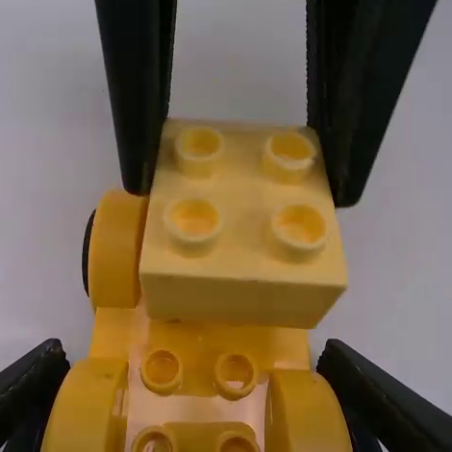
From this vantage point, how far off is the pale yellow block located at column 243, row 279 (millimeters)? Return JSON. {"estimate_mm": 62}
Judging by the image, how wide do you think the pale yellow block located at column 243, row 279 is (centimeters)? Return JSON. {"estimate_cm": 3.4}
